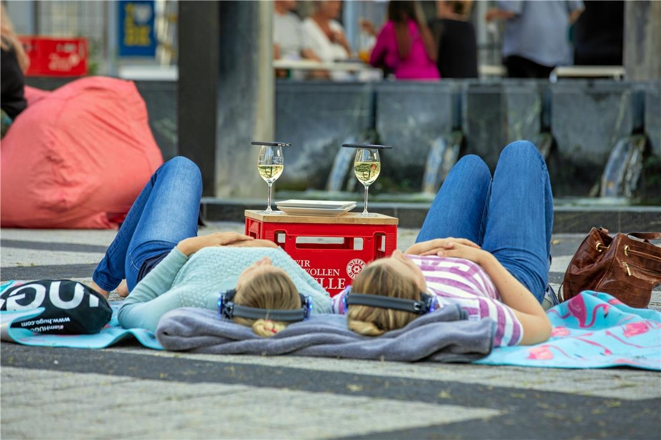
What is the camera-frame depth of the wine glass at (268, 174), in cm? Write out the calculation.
Edge pixels: (268, 142), (265, 212)
Physical size across the line of sight ≈ 34.2 cm
Apparent size = √((268 − 265)² + (212 − 142)²) = 70 px
Focal length ≈ 2240 px
Depth = focal length × physical size / apparent size = 2240 × 34.2 / 70 = 1094.4 cm
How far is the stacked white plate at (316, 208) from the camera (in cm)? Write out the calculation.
Edge pixels: (276, 205), (354, 207)
Physical size across the line of sight ≈ 37.0 cm
Apparent size = √((354 − 276)² + (207 − 205)²) = 78 px
Depth = focal length × physical size / apparent size = 2240 × 37.0 / 78 = 1062.6 cm
